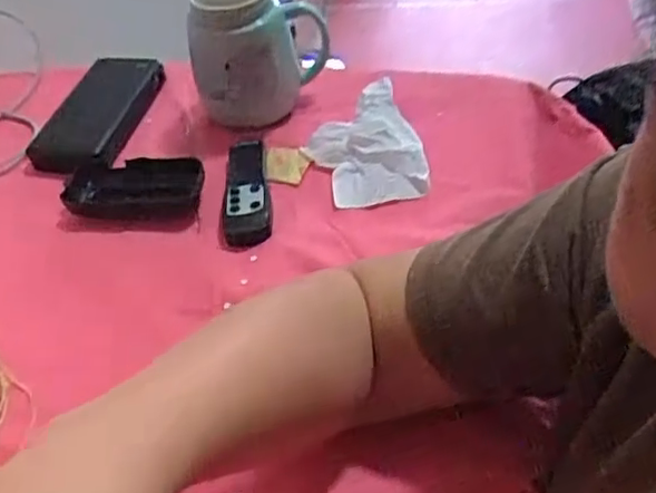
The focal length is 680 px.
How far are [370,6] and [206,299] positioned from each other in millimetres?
2406

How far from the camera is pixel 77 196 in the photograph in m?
0.55

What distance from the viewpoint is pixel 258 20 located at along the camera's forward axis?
21.81 inches

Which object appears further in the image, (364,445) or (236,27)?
(236,27)

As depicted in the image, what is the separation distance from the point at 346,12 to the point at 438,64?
1.540ft

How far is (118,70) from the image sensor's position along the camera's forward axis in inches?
26.08

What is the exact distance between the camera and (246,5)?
1.780 ft

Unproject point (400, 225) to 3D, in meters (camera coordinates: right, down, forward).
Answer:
(0.056, -0.016, 0.521)

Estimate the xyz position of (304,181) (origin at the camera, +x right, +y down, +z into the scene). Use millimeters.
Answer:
(-19, -53, 553)

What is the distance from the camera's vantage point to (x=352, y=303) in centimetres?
37.2

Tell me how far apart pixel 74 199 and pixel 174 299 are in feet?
0.45

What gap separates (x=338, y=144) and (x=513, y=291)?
25.5cm

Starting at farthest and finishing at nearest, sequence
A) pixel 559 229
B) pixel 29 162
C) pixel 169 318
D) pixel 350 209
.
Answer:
pixel 29 162 → pixel 350 209 → pixel 169 318 → pixel 559 229

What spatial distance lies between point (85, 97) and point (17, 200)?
125 mm

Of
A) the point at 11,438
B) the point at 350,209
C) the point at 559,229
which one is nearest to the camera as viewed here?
the point at 559,229

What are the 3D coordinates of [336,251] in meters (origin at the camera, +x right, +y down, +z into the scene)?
(0.007, 0.004, 0.505)

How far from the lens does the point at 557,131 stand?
595 mm

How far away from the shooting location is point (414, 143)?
0.55m

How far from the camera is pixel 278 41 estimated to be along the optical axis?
1.951 ft

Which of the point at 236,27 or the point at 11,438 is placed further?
the point at 236,27

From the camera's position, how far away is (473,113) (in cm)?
60.9

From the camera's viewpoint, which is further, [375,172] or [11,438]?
[375,172]

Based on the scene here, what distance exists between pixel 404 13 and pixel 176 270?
8.089 feet
